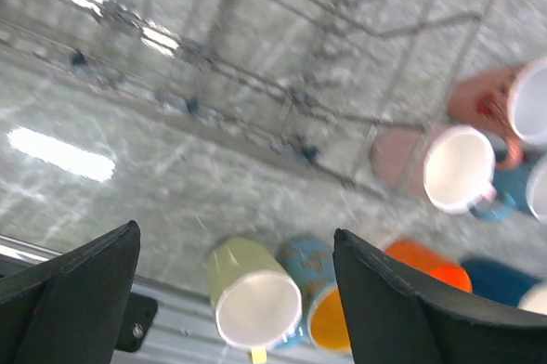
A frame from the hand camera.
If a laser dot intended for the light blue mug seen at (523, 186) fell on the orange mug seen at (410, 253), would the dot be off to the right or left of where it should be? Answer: left
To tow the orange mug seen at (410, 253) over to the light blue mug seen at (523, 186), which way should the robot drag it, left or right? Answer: right
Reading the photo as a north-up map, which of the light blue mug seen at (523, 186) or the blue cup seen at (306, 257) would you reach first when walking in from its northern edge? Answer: the light blue mug
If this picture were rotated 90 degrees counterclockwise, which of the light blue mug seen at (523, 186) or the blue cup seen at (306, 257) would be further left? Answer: the light blue mug
